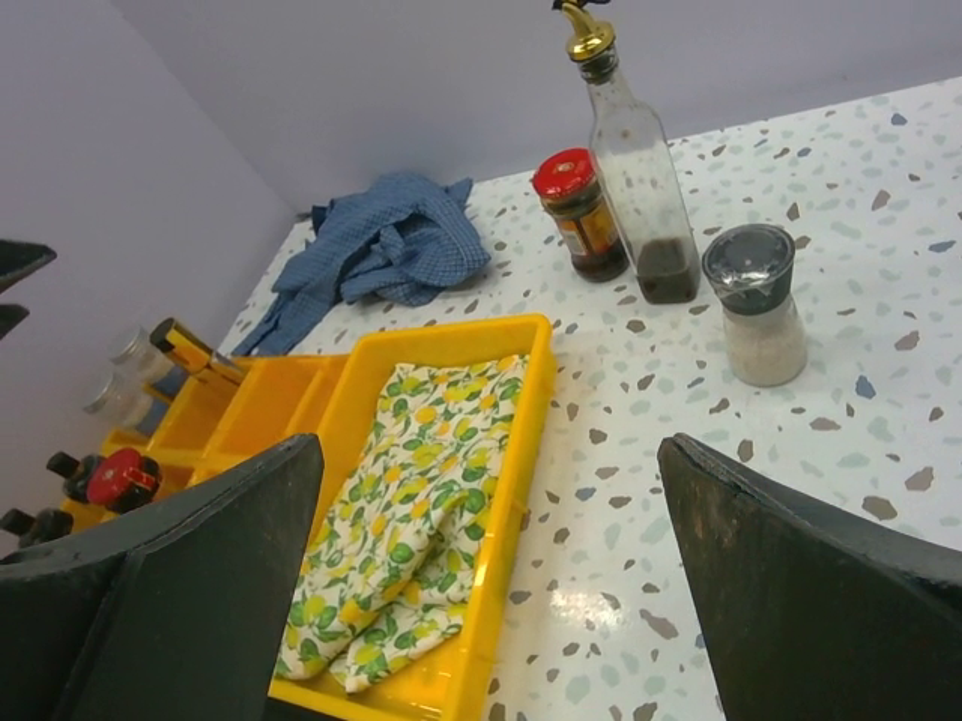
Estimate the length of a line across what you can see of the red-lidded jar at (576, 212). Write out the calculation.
Physical span ~ 14.3 cm
Endpoints: (556, 153), (600, 281)
Apparent span = sqrt((600 - 556)**2 + (281 - 153)**2) = 135 px
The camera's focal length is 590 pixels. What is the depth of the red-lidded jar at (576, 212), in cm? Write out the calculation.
Distance from the camera = focal length * physical span / apparent span = 590 * 14.3 / 135 = 62.5 cm
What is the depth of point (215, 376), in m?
0.728
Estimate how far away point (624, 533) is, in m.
0.480
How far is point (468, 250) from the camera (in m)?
0.724
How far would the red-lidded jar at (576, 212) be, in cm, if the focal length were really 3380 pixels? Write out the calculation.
Distance from the camera = focal length * physical span / apparent span = 3380 * 14.3 / 135 = 358.0 cm
